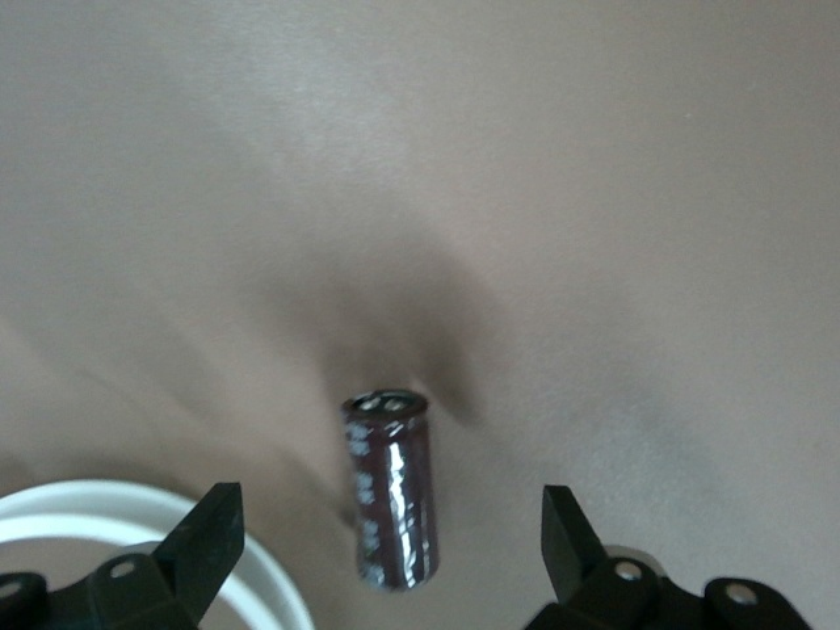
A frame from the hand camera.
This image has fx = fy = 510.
Q: Which horizontal and vertical shift centers the end effector on the brown cylindrical electrolytic capacitor at <386, 425>? Round it.
A: 0.00 m left / 0.03 m up
